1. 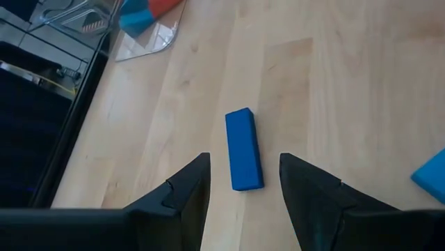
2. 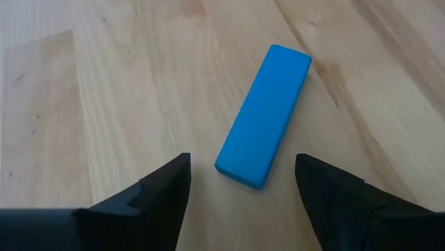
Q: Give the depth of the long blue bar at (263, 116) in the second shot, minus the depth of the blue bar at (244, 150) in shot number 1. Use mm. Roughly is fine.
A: -85 millimetres
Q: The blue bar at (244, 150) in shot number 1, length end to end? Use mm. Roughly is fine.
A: 73 millimetres
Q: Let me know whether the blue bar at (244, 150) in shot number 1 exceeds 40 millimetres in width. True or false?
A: False
